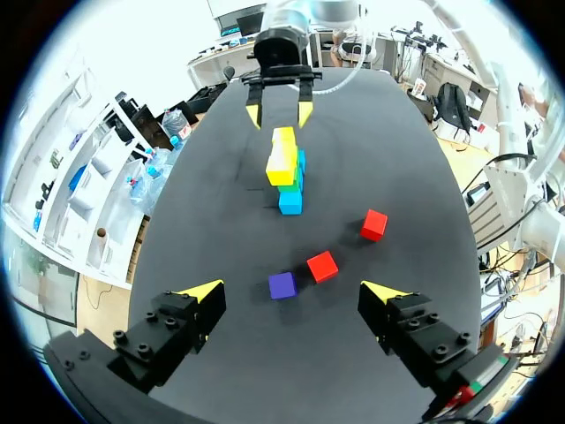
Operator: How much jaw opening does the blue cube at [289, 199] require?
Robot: 3.2 centimeters
